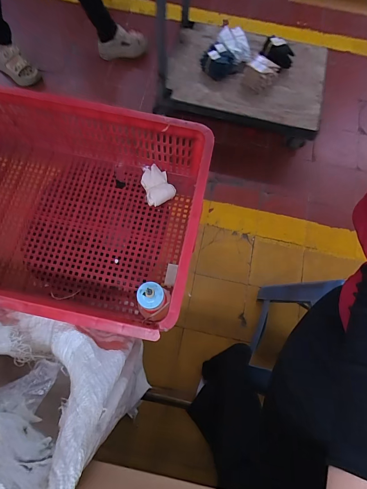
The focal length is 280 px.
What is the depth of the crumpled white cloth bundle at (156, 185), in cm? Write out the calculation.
Edge pixels: (144, 167), (164, 203)
Real size ≈ 10.8 cm
Apparent size = √((164 − 144)² + (203 − 167)²) = 41 px
Distance = focal length × real size ÷ apparent size = 280 × 10.8 ÷ 41 = 73.8 cm
